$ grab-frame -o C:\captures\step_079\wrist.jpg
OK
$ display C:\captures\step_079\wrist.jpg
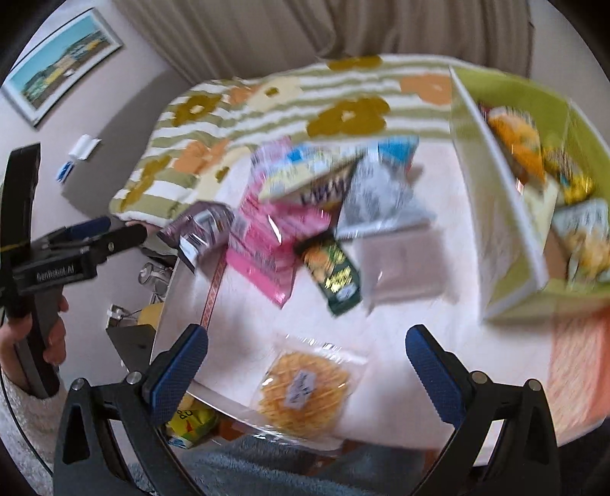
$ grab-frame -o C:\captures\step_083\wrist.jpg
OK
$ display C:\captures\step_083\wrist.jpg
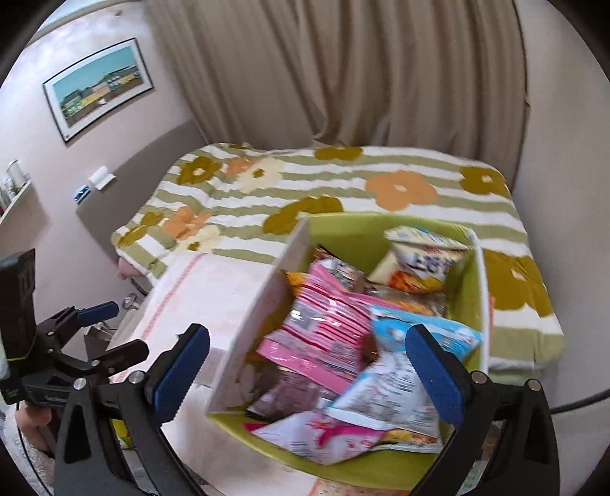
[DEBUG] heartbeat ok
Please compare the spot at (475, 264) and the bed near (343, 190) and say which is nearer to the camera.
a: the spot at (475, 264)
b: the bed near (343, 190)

a

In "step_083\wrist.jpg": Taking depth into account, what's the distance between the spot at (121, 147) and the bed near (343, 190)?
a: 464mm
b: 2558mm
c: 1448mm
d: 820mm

c

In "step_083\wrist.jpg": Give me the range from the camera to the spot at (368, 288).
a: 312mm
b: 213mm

a

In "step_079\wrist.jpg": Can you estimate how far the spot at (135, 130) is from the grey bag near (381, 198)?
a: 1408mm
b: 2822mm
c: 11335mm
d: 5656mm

a

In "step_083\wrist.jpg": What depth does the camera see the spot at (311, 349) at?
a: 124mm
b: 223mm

b

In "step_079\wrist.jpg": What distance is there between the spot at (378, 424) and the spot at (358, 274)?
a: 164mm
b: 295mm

a

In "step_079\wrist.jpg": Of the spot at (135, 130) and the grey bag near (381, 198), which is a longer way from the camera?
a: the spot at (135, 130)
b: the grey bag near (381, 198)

a

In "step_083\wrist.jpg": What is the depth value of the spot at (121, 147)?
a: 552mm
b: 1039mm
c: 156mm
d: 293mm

b

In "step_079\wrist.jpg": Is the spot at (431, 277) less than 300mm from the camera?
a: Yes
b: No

a

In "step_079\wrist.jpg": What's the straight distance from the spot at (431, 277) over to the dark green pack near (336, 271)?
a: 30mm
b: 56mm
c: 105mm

c

